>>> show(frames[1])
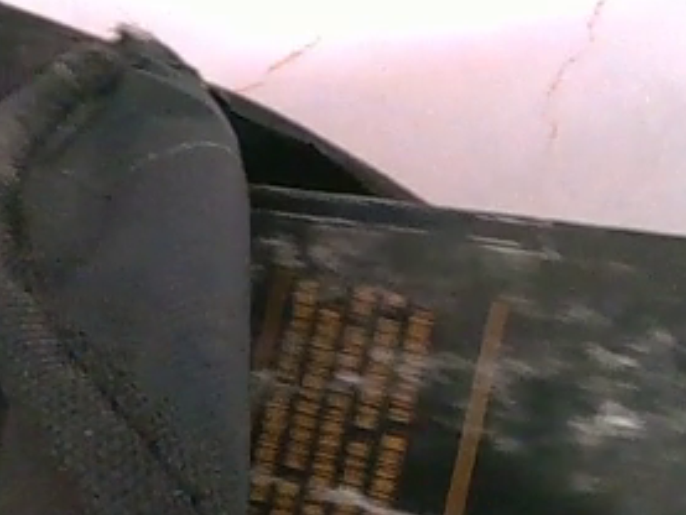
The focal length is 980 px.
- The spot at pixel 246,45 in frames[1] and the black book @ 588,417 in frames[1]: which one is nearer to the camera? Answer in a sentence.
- In the comparison between the spot at pixel 246,45 in frames[1] and the black book @ 588,417 in frames[1], the closer to the camera is the black book @ 588,417 in frames[1].
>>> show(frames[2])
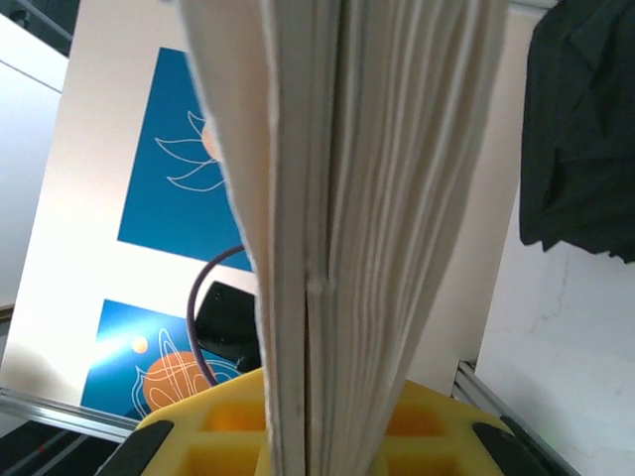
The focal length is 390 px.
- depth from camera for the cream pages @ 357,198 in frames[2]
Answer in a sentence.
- The distance between the lens and the cream pages @ 357,198 in frames[2] is 56 mm.
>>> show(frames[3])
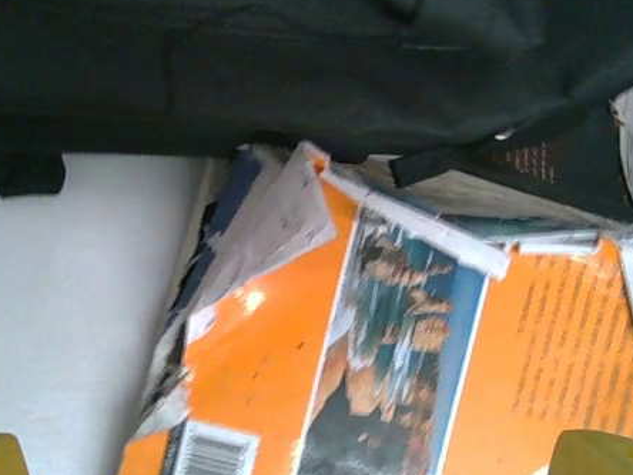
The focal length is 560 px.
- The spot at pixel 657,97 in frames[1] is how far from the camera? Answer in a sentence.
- The distance between the lens and the spot at pixel 657,97 in frames[1] is 435 mm.
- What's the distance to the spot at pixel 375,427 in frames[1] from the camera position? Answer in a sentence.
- Measured from the camera, the spot at pixel 375,427 in frames[1] is 213 mm away.
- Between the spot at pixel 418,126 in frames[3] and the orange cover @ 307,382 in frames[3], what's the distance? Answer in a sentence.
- The real-world distance between the spot at pixel 418,126 in frames[3] and the orange cover @ 307,382 in frames[3] is approximately 96 mm.
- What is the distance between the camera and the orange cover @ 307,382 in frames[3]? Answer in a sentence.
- The camera's distance to the orange cover @ 307,382 in frames[3] comes out to 198 mm.
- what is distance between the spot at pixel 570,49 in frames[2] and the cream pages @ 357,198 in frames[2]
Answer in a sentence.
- The real-world distance between the spot at pixel 570,49 in frames[2] and the cream pages @ 357,198 in frames[2] is approximately 457 mm.
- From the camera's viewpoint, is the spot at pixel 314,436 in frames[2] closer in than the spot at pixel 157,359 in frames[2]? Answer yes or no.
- yes
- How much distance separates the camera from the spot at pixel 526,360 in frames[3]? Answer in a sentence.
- The camera sees the spot at pixel 526,360 in frames[3] at a depth of 208 mm.
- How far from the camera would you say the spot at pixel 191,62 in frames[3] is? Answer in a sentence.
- The camera sees the spot at pixel 191,62 in frames[3] at a depth of 152 mm.
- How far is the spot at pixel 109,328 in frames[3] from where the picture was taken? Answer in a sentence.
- Relative to the camera, the spot at pixel 109,328 in frames[3] sits at a depth of 214 mm.
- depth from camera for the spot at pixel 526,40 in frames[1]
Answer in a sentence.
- The spot at pixel 526,40 in frames[1] is at a depth of 440 mm.
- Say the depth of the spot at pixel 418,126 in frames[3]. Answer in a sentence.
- The picture puts the spot at pixel 418,126 in frames[3] at a depth of 188 mm.
